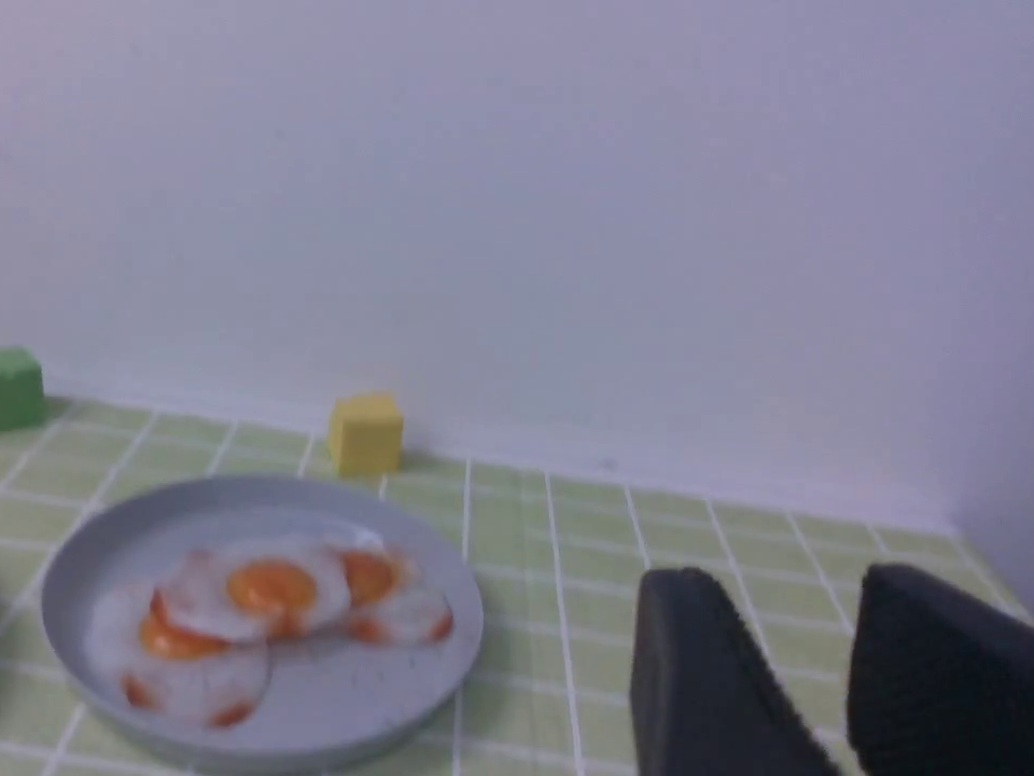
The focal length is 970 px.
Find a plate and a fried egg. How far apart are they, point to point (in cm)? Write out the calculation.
Plate: at (352, 696), depth ≈ 39.3 cm
Fried egg: at (184, 675), depth ≈ 38.4 cm
Difference across the image ≈ 6.7 cm
Depth difference = 39.3 − 38.4 = 0.9 cm
Total distance = √(difference across the image² + depth difference²) = √(6.7² + 0.9²) = 6.8 cm
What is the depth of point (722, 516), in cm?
57.2
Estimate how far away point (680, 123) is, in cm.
51.8
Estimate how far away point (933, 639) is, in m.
0.094
